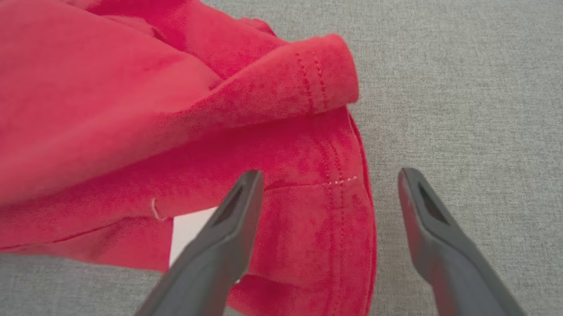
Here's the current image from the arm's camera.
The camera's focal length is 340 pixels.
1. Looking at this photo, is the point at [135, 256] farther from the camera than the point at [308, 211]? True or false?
true
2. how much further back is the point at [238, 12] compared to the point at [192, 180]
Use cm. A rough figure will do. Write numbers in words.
nine centimetres
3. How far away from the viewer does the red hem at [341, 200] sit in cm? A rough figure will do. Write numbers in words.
fourteen centimetres
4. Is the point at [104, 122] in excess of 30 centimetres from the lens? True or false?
false
